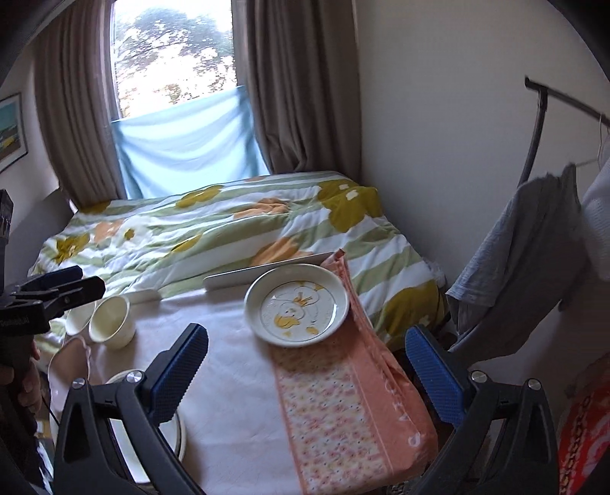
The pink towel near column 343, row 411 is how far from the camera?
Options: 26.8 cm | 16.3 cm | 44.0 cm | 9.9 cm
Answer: 26.8 cm
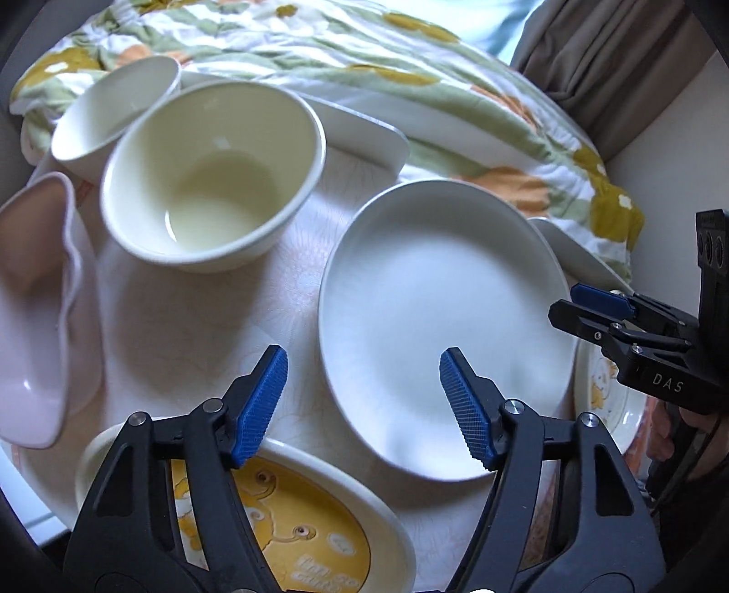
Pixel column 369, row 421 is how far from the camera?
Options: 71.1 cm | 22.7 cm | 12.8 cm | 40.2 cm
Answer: 12.8 cm
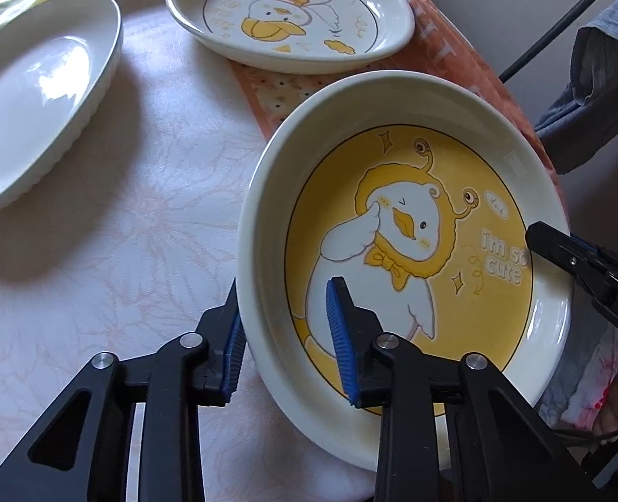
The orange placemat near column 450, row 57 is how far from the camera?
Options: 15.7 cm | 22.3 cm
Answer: 15.7 cm
